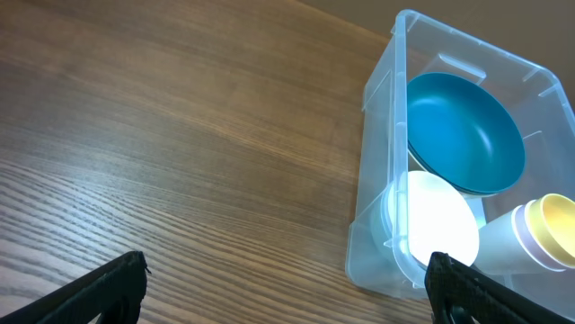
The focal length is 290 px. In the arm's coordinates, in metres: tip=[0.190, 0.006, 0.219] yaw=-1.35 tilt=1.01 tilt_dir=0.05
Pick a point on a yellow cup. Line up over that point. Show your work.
Yellow cup: pixel (552, 211)
Spot straight below the gripper: (224, 311)
Gap right in the image ≈ 0.327 m
Gap up in the image ≈ 0.099 m
Image right, in the arm's axes = (cos(yaw), sin(yaw)) = (cos(-1.35), sin(-1.35)) = (0.219, -0.976)
Image up, in the arm's axes = (-sin(yaw), cos(yaw)) = (0.976, 0.219)
Move = gap right × image right + gap up × image up = 0.327 × (0.219, -0.976) + 0.099 × (0.976, 0.219) = (0.168, -0.297) m
New position = tip + move = (0.190, 0.006) + (0.168, -0.297) = (0.358, -0.291) m
Length of the move = √(0.168² + (-0.297)²) = 0.341 m
Already lined up (within 0.02 m)? 0.341 ≥ 0.02, so no
